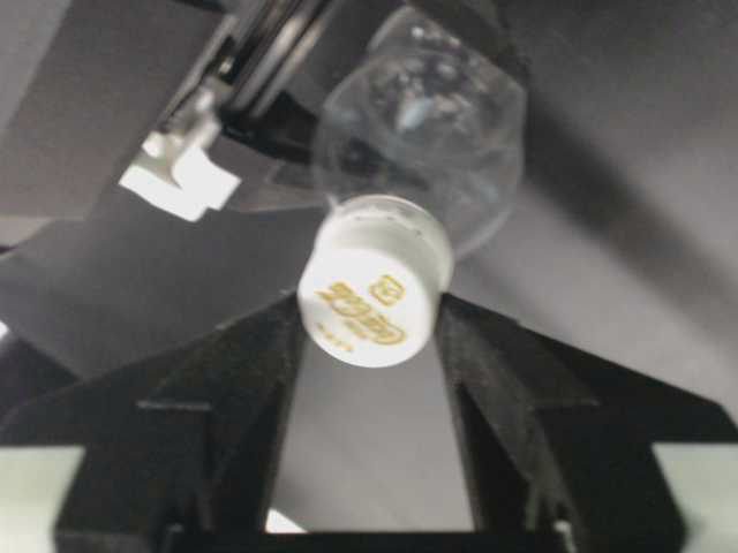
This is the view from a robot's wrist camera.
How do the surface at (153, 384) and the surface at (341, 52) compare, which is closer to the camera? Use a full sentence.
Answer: The nearer to the camera, of the surface at (153, 384) and the surface at (341, 52), is the surface at (153, 384).
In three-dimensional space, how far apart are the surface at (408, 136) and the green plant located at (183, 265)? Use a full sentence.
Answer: I don't see a green plant.
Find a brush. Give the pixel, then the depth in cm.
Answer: I can't find the brush in this picture.
